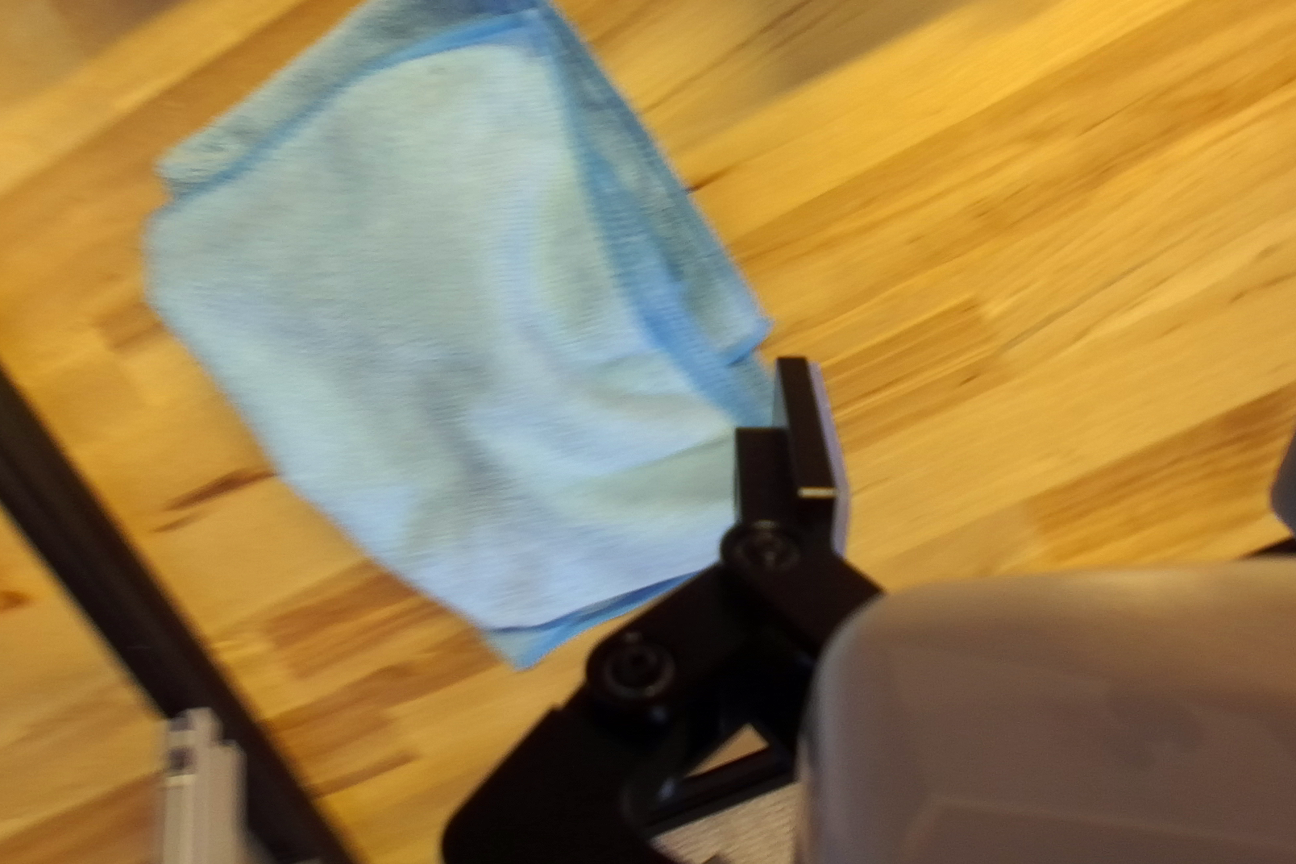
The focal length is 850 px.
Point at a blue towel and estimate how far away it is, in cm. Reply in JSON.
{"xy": [449, 291], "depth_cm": 24.4}
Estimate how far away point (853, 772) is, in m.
0.063
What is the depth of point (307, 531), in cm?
34.0
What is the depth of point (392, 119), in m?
0.244
